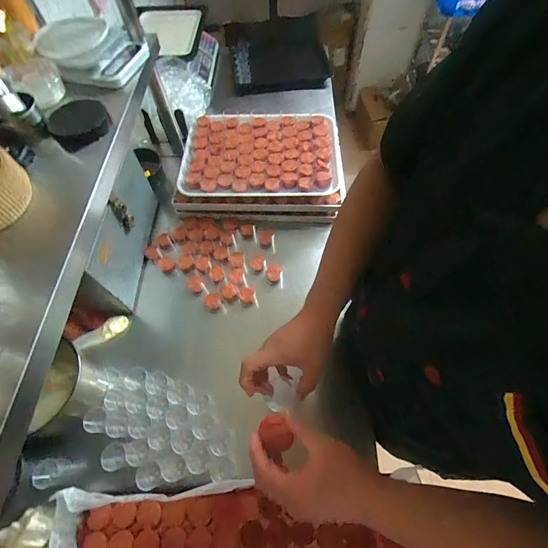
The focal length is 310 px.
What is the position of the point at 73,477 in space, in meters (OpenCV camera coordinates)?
(-0.392, 0.398, 0.605)

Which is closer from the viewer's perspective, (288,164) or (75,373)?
(75,373)

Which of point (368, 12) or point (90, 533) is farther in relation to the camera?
point (368, 12)

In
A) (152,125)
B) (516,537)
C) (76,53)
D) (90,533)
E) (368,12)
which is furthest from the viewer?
(368,12)

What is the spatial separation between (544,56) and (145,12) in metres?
1.370

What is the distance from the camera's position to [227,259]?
795mm

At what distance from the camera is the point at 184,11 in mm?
1180

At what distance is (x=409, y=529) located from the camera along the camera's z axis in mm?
322

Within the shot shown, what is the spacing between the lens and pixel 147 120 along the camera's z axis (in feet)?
3.083

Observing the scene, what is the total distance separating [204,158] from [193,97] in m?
0.326

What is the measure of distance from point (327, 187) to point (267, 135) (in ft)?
0.780

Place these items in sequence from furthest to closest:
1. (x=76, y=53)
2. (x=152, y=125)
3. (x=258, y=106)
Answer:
(x=258, y=106) > (x=152, y=125) > (x=76, y=53)

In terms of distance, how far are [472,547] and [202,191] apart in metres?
0.762

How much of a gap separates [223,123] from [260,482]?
0.847m

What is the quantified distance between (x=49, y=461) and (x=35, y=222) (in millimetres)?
454

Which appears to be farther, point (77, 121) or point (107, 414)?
point (107, 414)

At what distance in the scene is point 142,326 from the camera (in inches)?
34.61

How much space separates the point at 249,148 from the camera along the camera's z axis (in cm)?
83.6

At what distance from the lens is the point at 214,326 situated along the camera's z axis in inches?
30.80

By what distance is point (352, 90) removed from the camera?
196.4 cm

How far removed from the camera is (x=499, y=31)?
0.296m

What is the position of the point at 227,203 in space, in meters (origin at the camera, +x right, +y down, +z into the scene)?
(-0.122, -0.183, 0.807)

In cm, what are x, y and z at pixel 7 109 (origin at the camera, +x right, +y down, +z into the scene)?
(-46.9, -29.0, 54.4)
